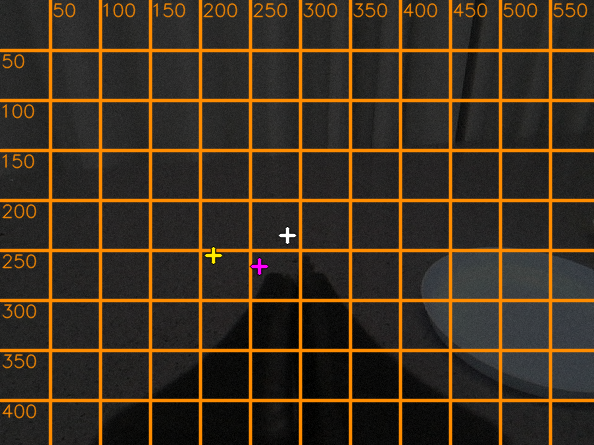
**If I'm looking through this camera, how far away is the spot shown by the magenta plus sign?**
48.0 cm

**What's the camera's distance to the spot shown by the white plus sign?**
54.1 cm

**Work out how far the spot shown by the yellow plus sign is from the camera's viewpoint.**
50.3 cm

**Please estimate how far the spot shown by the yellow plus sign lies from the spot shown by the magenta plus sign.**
5.8 cm

